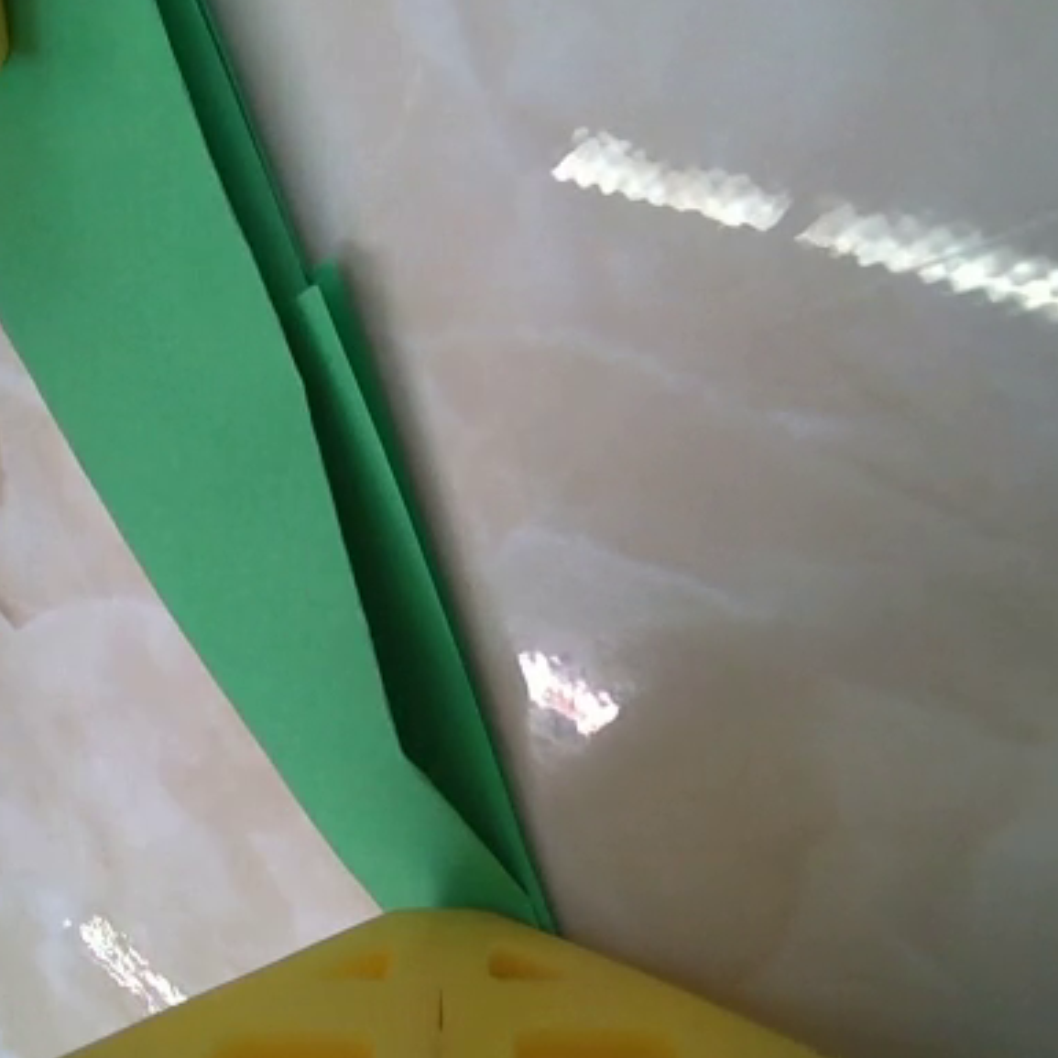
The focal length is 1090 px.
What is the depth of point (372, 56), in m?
0.08
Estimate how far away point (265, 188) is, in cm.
8.4
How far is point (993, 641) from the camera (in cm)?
6.0
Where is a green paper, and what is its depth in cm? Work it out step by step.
Position in the image: (78, 199)
Opposite edges: (11, 21), (371, 895)
Span in the image = sqrt((371 - 11)^2 + (895 - 21)^2) = 945 px
Actual span: about 8.1 cm
Distance = focal length * actual span / span in the image = 1090 * 8.1 / 945 = 9.3 cm
